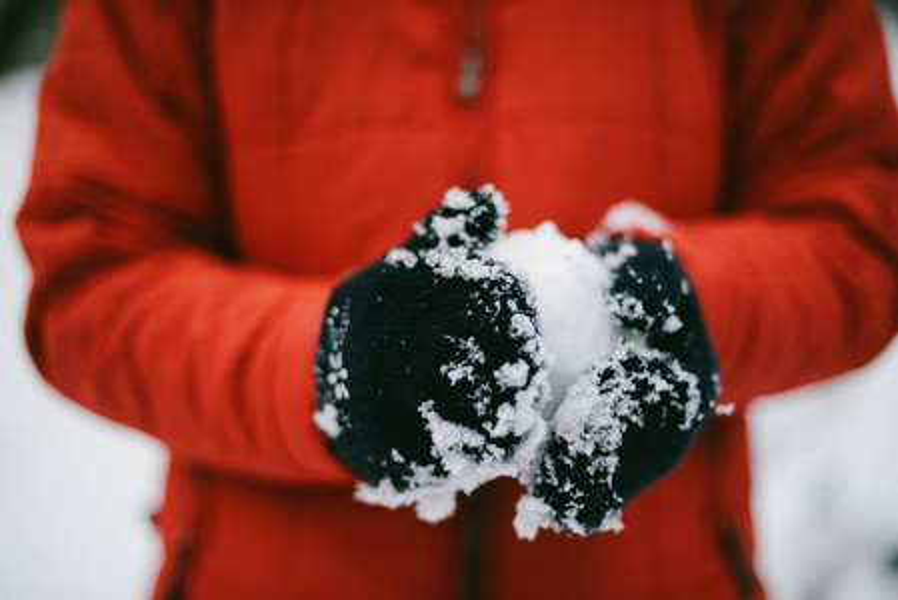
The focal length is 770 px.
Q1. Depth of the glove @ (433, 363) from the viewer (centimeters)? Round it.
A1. Looking through the camera, the glove @ (433, 363) is about 31 cm away.

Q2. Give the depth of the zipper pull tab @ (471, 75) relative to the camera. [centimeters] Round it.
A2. Along the camera's viewing axis, the zipper pull tab @ (471, 75) is 43 cm out.

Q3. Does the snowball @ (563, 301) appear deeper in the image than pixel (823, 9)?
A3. No.

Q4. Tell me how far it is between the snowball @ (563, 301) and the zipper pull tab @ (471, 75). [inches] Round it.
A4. The distance of the snowball @ (563, 301) from the zipper pull tab @ (471, 75) is about 6 in.

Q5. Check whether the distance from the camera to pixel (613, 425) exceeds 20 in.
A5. No.

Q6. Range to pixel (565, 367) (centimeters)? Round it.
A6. From where the picture was taken, pixel (565, 367) is about 35 cm away.

